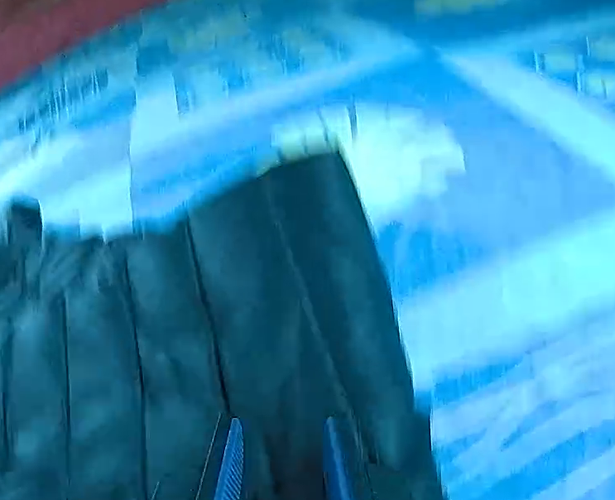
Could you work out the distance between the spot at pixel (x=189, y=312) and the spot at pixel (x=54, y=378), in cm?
7.3cm
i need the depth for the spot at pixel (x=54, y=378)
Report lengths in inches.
8.0in
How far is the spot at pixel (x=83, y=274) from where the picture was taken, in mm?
247mm
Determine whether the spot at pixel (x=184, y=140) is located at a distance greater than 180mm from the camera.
Yes
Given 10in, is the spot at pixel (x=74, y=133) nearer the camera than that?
No
